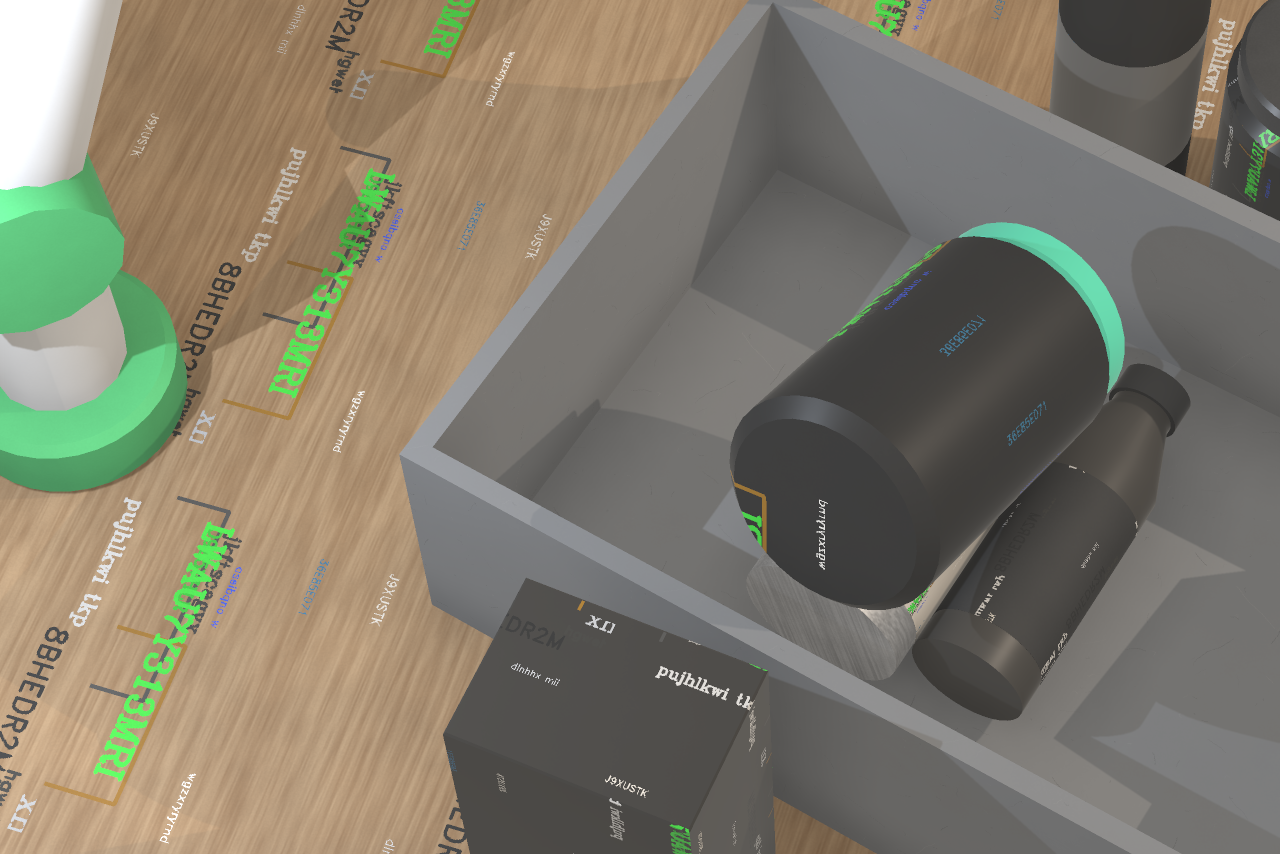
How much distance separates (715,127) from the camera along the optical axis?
1388 millimetres

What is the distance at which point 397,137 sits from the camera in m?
1.503

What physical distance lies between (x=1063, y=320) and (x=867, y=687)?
0.511 feet

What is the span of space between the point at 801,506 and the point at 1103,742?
0.187m

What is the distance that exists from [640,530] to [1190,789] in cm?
24.4

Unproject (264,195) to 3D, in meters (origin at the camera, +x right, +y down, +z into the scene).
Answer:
(-0.163, -0.100, 1.490)

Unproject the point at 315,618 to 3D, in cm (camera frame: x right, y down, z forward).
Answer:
(-13.1, 7.7, 138.3)

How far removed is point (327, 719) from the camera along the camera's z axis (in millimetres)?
1359

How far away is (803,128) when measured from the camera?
1441 mm

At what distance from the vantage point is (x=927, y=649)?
132.2 cm

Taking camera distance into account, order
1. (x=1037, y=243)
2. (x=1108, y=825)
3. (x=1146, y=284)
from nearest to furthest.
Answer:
(x=1108, y=825)
(x=1037, y=243)
(x=1146, y=284)

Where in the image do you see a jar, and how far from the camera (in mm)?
(927, 415), 1206 mm

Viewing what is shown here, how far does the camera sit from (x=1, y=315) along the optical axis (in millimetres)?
1308

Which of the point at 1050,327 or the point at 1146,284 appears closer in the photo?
the point at 1050,327

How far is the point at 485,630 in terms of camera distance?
137.2cm

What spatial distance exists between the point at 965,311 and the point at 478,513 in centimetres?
19.7

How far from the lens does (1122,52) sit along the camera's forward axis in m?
1.353
